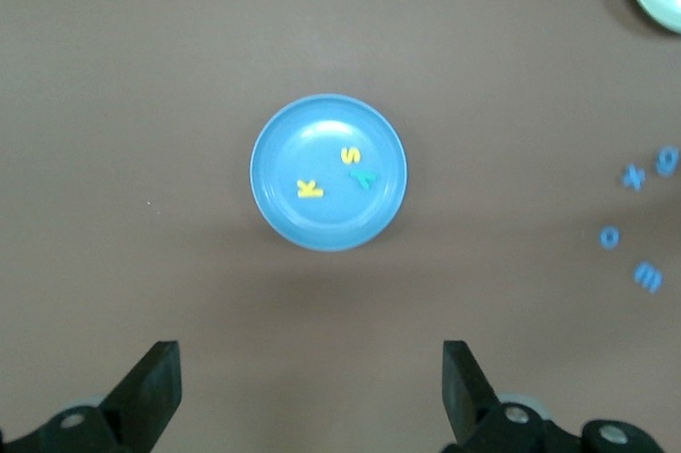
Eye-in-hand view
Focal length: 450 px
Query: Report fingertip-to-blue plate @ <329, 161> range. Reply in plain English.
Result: Straight-line range from the fingertips to the blue plate @ <329, 161>: 42.4 cm.
